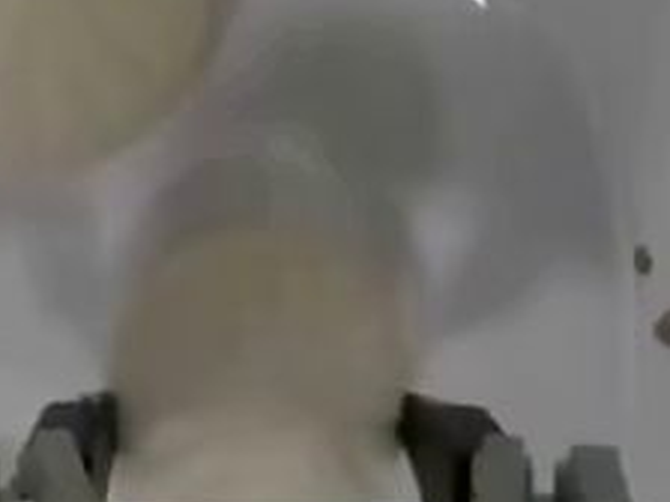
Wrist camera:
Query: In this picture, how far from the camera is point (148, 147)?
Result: ~24.4 centimetres.
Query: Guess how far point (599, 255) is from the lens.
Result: ~26.6 centimetres.
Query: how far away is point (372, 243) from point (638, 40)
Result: ~8.8 centimetres.
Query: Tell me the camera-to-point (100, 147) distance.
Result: ~22.8 centimetres.
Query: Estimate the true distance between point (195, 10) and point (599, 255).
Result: ~12.2 centimetres.
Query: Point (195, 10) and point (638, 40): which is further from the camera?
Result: Point (638, 40).
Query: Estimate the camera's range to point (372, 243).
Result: ~25.2 centimetres.
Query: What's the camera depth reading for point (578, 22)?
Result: ~26.1 centimetres.
